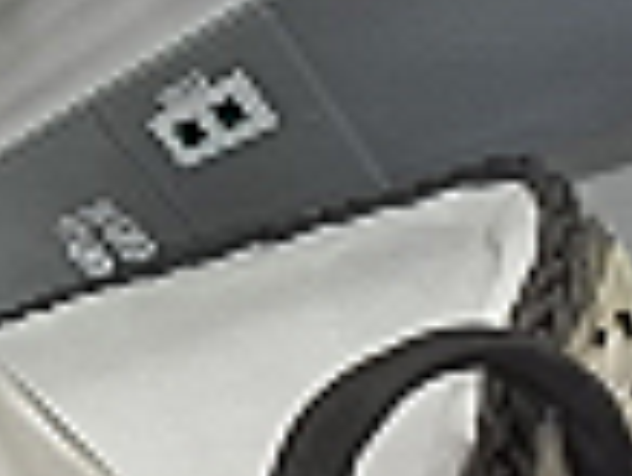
true distance the spot at pixel (324,21) to the spot at pixel (56,385): 23.9 cm
farther from viewpoint the spot at pixel (619,307) vs the spot at pixel (575,56): The spot at pixel (575,56)
distance camera to the spot at pixel (601,168): 39.3 cm
the spot at pixel (324,21) distance from lens: 32.9 cm
depth to the spot at pixel (21,411): 41.8 cm
camera-to-spot at pixel (90,38) distance: 42.9 cm
